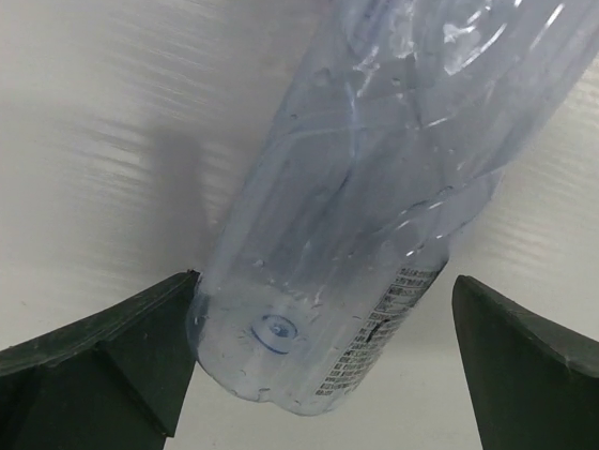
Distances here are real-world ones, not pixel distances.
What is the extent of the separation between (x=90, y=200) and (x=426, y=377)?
14.3cm

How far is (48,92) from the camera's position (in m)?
0.133

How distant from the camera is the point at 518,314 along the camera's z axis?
0.328 ft

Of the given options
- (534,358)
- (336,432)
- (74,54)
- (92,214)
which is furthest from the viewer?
(336,432)

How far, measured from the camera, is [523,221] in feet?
0.515

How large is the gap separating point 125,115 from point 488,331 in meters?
0.114

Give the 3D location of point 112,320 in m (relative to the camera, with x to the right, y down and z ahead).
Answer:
(-0.040, 0.021, 0.103)

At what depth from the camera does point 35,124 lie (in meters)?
0.137

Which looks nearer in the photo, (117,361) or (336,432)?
(117,361)

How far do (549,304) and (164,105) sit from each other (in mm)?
157

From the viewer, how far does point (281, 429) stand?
0.199 meters

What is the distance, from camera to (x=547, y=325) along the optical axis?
0.302ft

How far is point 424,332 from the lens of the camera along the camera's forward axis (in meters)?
0.178

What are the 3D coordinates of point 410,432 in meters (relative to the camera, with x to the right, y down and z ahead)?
(0.050, 0.094, 0.205)

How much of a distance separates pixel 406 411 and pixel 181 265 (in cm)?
11.7

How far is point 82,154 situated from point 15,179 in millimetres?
22

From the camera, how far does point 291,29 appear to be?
127mm

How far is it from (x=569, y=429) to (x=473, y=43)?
9.6cm

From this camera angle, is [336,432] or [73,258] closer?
[73,258]

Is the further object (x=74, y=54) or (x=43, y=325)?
(x=43, y=325)

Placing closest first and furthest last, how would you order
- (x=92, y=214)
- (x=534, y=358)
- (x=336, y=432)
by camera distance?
(x=534, y=358)
(x=92, y=214)
(x=336, y=432)

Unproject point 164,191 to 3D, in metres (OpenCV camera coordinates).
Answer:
(-0.041, -0.010, 0.147)

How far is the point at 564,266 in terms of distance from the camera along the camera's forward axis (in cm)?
16.6
